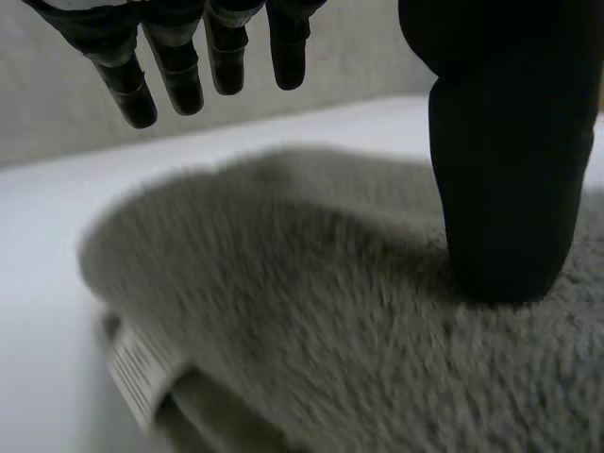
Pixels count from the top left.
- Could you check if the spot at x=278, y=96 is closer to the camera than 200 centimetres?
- yes
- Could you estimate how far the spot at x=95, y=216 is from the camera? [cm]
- Around 35.6 centimetres.
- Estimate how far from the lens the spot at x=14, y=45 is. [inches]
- I'd say 19.3 inches.
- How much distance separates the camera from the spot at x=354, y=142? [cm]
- Depth: 52.9 centimetres.
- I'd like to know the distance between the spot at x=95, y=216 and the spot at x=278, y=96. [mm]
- About 471 millimetres.
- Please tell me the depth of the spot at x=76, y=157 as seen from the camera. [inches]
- Around 22.3 inches.
